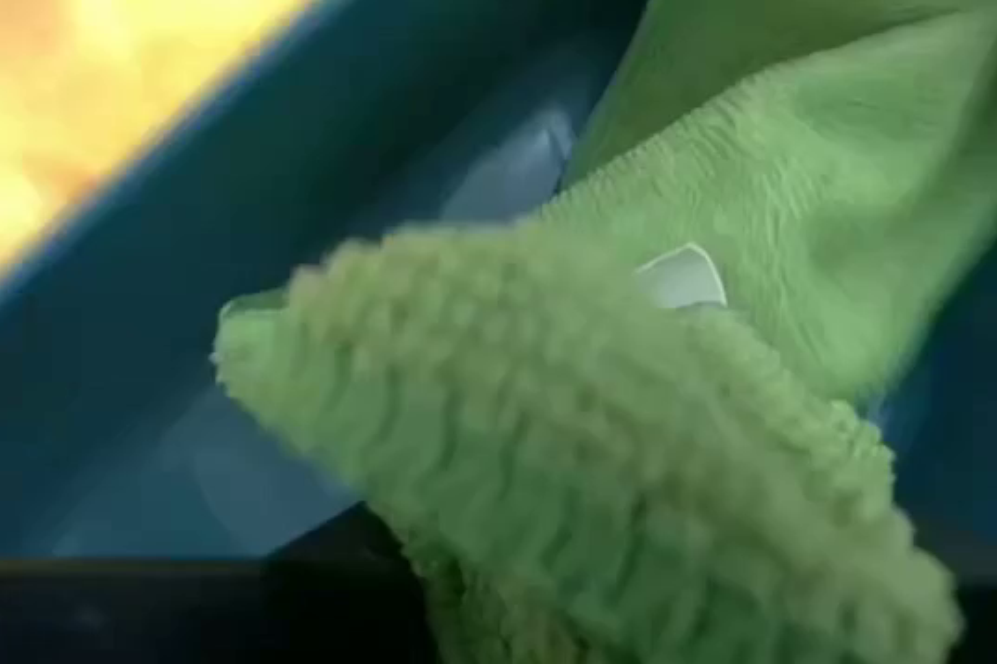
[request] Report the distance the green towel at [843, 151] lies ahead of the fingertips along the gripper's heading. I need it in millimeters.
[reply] 9
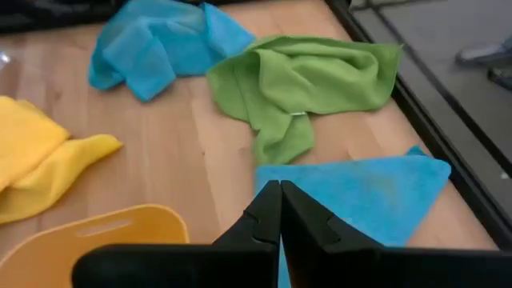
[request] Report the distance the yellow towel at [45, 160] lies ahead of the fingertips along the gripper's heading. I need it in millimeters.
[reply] 167
